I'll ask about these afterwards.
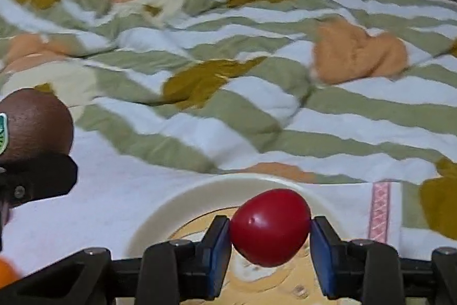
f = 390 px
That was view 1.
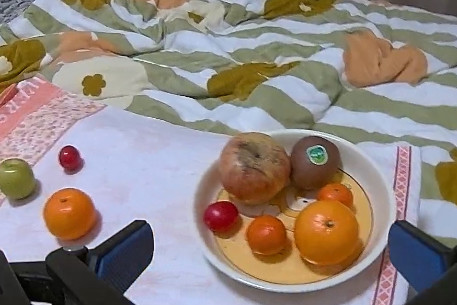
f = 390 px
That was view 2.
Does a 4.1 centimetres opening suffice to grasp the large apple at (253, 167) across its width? no
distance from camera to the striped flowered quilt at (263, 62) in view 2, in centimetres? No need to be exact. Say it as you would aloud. ninety-nine centimetres
